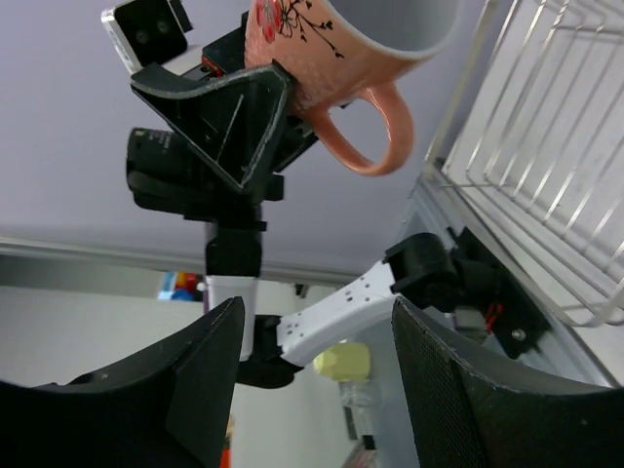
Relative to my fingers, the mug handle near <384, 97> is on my right.
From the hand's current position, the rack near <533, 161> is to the right.
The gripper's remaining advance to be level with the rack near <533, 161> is 305 millimetres.
